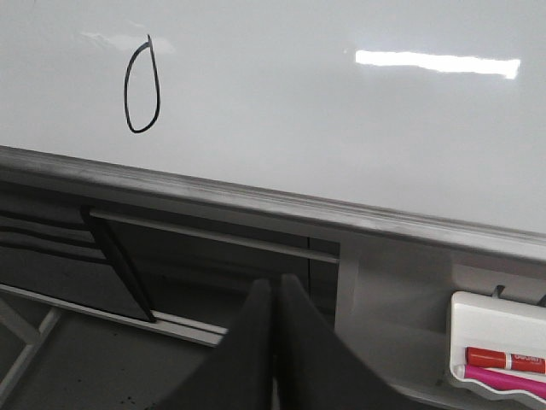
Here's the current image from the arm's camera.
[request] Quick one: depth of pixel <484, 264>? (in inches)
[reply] 13.4 in
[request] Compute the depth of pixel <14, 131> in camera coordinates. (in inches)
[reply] 15.0 in
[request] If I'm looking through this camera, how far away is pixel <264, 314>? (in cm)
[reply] 9.2 cm
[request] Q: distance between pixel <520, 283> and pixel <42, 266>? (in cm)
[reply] 63.0 cm
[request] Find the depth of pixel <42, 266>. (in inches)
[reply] 25.1 in
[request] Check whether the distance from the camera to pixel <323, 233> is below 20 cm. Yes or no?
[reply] No
